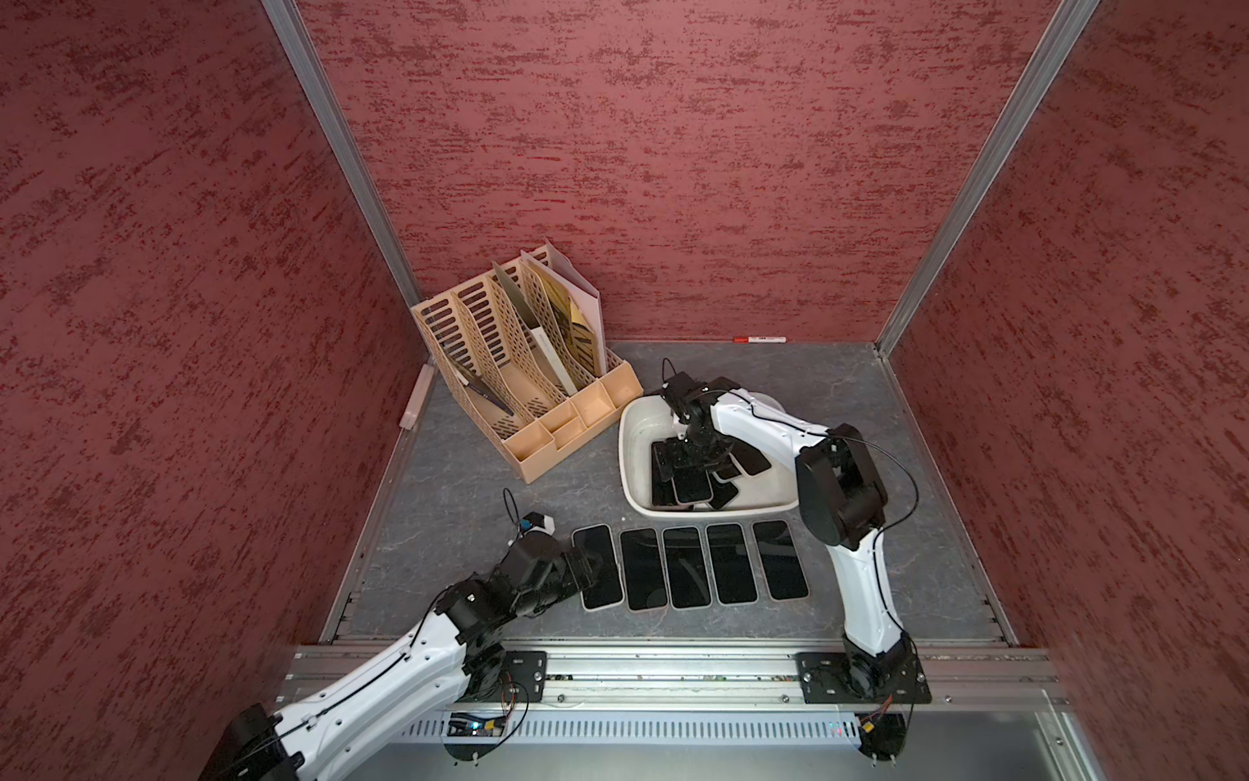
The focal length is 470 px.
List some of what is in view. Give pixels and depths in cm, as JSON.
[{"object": "beige desk file organizer", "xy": [511, 337], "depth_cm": 107.4}, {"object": "gold patterned folder", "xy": [581, 320], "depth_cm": 92.4}, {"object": "black notebook in organizer", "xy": [476, 382], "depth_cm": 112.5}, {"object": "aluminium base rail", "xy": [587, 696], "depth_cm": 74.8}]
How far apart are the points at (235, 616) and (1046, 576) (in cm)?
124.4
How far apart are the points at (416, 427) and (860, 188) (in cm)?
108.5
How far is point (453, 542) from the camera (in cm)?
89.8
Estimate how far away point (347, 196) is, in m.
0.905
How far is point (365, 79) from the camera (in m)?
0.800
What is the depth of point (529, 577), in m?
0.649
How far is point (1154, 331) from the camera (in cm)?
62.0
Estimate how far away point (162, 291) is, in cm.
55.3
